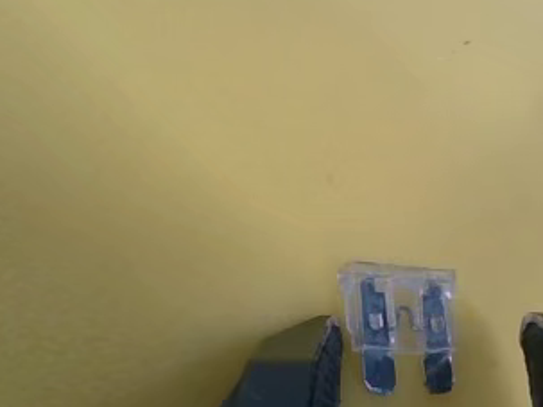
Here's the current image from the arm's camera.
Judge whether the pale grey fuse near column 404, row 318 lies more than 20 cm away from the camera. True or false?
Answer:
false
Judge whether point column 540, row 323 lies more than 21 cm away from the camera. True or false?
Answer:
false
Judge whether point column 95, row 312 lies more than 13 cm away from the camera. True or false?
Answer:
false
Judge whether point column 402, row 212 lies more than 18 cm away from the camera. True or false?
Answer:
false
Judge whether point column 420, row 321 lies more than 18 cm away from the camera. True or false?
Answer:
false
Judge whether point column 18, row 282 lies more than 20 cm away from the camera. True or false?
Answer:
false
